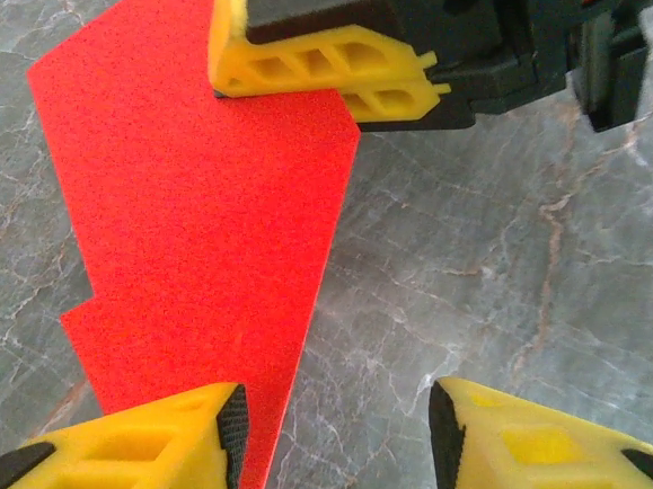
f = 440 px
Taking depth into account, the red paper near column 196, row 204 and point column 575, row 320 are 130 mm apart.
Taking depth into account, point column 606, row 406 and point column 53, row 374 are 174 mm apart.
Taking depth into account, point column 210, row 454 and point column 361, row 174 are 110 mm apart.
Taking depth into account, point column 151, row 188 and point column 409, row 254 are 86 mm apart.
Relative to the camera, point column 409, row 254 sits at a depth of 154 mm.
